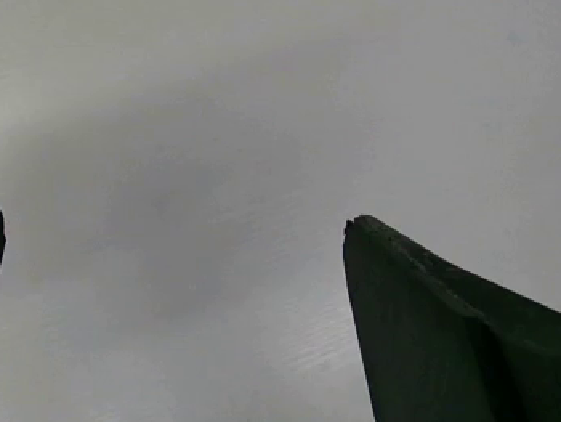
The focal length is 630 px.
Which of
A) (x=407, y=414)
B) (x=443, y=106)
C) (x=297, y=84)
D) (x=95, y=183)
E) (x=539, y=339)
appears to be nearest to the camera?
(x=539, y=339)

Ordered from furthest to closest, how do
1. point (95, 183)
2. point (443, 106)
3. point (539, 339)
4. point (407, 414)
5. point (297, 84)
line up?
1. point (443, 106)
2. point (297, 84)
3. point (95, 183)
4. point (407, 414)
5. point (539, 339)

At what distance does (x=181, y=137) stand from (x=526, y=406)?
12.44 inches

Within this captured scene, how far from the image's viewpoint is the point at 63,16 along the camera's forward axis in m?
0.339

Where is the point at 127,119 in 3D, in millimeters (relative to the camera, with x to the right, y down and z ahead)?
(-89, -53, 358)

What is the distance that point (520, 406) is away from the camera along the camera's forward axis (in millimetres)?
75

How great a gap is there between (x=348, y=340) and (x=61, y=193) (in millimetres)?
205

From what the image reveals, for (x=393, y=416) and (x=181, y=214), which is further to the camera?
(x=181, y=214)

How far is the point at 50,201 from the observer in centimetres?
34.3

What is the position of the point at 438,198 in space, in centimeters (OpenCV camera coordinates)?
(10.5, -1.0, 44.5)

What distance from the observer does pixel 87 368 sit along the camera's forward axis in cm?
35.7

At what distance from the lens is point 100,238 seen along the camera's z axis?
355 millimetres

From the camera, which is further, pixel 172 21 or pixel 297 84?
pixel 297 84

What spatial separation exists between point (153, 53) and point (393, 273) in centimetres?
28.2

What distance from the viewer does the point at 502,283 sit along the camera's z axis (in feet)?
1.539

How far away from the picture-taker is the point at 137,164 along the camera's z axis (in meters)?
0.362

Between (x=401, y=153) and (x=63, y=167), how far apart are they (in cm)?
22.1

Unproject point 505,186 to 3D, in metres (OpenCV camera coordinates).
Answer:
(0.157, -0.018, 0.466)

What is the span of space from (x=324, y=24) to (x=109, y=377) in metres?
0.254

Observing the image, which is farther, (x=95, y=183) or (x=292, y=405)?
(x=292, y=405)

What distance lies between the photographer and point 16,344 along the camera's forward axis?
340mm

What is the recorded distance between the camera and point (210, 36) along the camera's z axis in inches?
14.77

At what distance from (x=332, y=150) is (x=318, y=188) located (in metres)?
0.027
